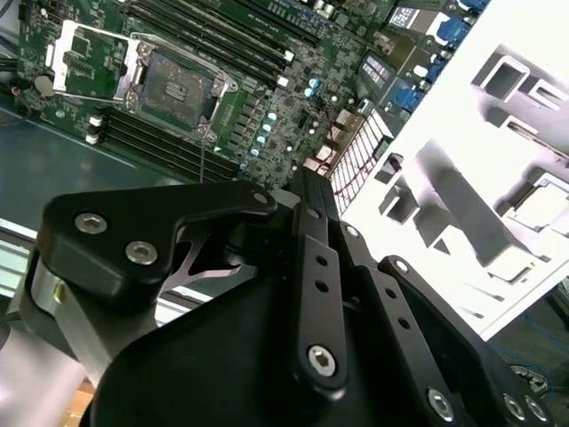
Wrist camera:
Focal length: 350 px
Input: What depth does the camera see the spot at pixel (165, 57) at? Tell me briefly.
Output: The estimated depth of the spot at pixel (165, 57) from the camera is 315 millimetres.
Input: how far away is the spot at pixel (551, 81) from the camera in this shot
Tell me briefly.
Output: The distance from the camera to the spot at pixel (551, 81) is 331 millimetres.
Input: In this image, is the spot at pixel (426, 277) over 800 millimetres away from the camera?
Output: no
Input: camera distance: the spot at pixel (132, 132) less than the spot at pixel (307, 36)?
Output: no
